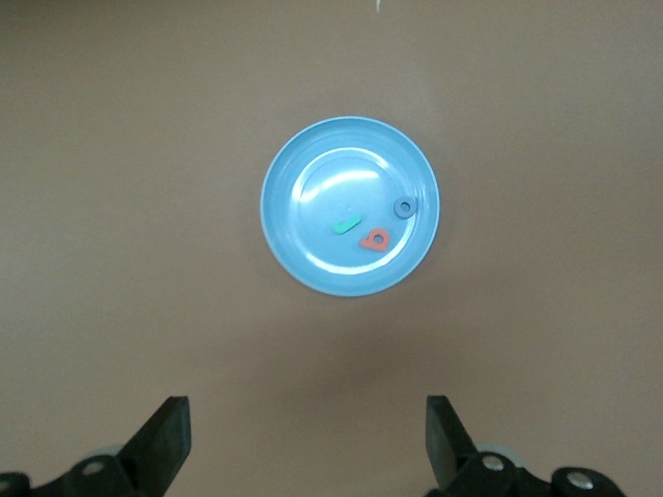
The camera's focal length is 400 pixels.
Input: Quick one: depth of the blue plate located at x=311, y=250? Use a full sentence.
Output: Seen from the camera, the blue plate located at x=311, y=250 lies at a depth of 459 mm.
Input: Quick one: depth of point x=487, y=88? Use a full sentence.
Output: Seen from the camera, point x=487, y=88 lies at a depth of 459 mm.
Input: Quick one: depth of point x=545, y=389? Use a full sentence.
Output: Seen from the camera, point x=545, y=389 lies at a depth of 477 mm.
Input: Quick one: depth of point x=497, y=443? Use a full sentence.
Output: Seen from the camera, point x=497, y=443 lies at a depth of 481 mm.
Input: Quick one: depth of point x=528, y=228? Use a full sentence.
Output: Seen from the camera, point x=528, y=228 lies at a depth of 468 mm.
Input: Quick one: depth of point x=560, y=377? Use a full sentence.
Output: Seen from the camera, point x=560, y=377 lies at a depth of 477 mm.
